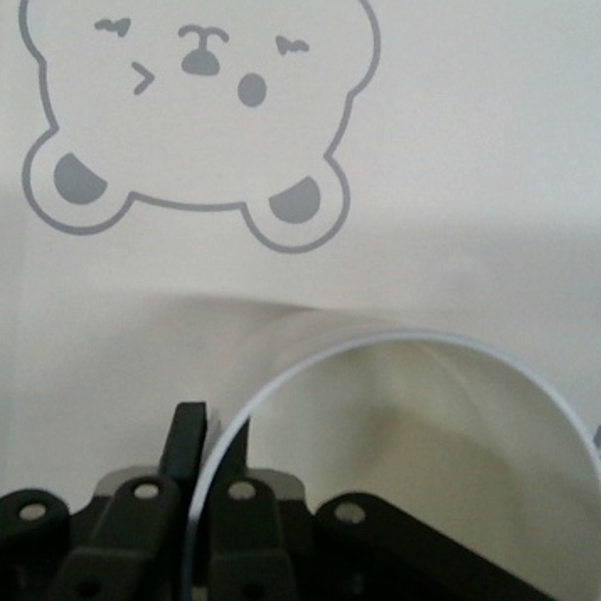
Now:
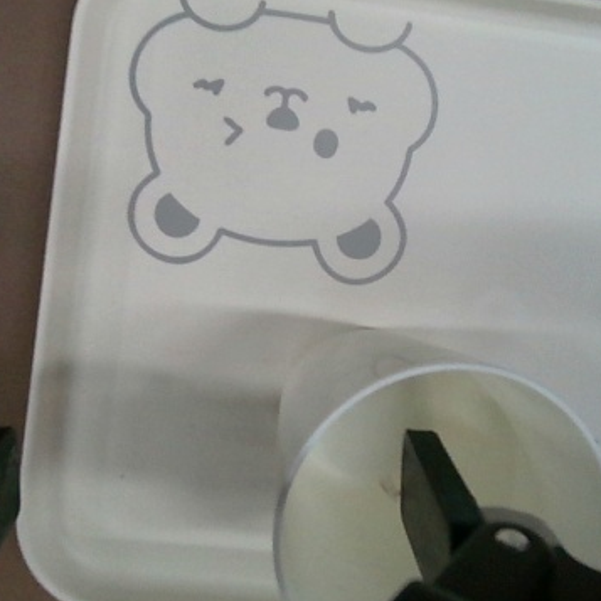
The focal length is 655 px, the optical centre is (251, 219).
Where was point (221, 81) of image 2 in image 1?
[127, 21]
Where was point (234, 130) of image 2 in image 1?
[145, 77]
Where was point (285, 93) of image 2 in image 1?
[202, 33]
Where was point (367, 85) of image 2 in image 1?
[298, 21]
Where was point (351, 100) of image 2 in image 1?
[279, 39]
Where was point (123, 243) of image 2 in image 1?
[18, 213]
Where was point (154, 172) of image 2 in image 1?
[51, 128]
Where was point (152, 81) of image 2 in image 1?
[46, 22]
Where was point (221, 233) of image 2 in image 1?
[133, 197]
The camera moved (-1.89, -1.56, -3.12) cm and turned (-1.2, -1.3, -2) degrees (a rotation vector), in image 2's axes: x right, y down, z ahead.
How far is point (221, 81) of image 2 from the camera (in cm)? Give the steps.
Match in image 1: (127, 21)
Lens distortion: small
Without the rotation = (127, 21) rotated by (1.2, 1.3, 2) degrees = (149, 3)
Parallax in y = 3 - 81 = -78 px
Pixels from centre = 3 - 219 = -216 px
Depth = (focal length * move down - pixels from centre * move ahead) / parallax = (655 * (-1.56) - (-216) * (-3.12)) / (-78) = (-1021.8 - 673.92) / (-78) = -1695.72 / (-78) = 21.7 cm
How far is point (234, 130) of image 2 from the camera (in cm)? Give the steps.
Match in image 1: (145, 77)
Lens distortion: small
Without the rotation = (145, 77) rotated by (1.2, 1.3, 2) degrees = (165, 60)
Parallax in y = 60 - 130 = -70 px
Pixels from centre = 60 - 219 = -159 px
Depth = (focal length * move down - pixels from centre * move ahead) / parallax = (655 * (-1.56) - (-159) * (-3.12)) / (-70) = (-1021.8 - 496.08) / (-70) = -1517.88 / (-70) = 21.7 cm
